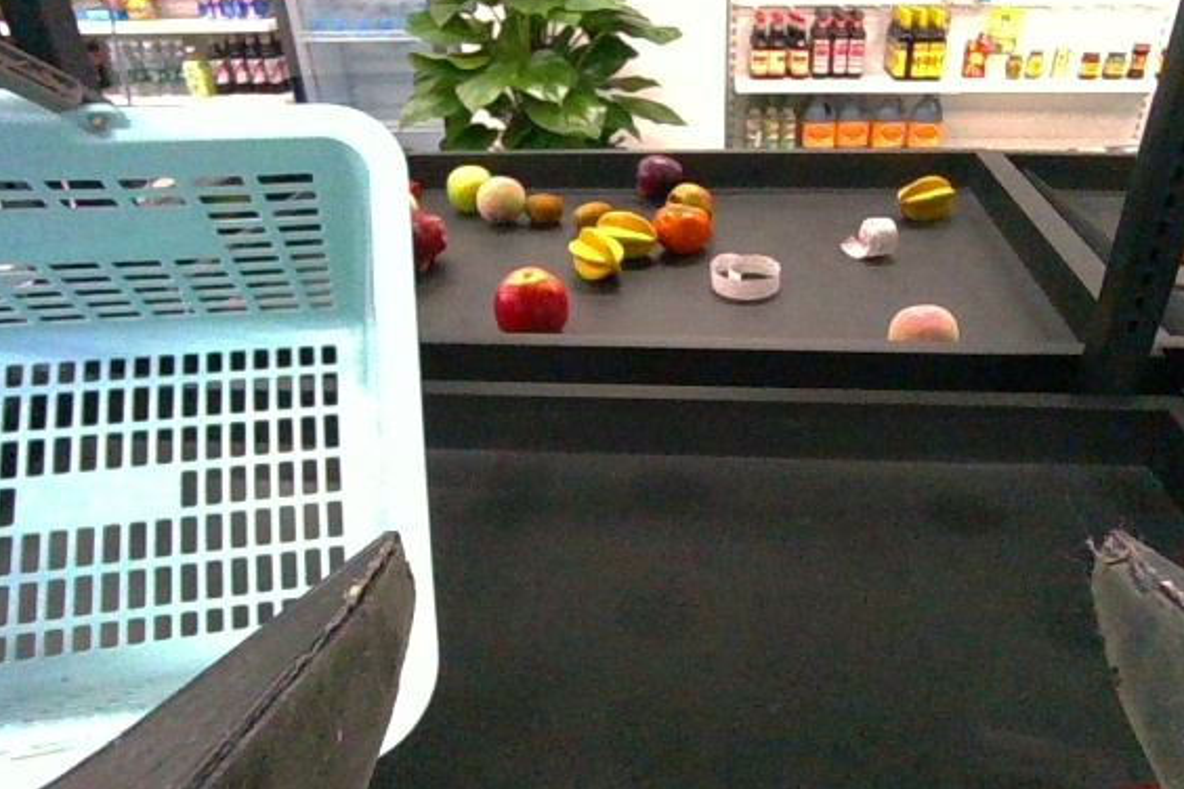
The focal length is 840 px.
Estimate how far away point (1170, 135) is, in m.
0.69
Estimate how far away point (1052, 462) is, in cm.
80.7
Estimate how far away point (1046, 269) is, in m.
1.11
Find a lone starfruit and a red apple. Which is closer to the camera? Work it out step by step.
Lone starfruit: pixel (931, 198), depth ≈ 129.7 cm
Red apple: pixel (530, 299), depth ≈ 102.2 cm
Depths: 102.2 < 129.7
Closer: red apple
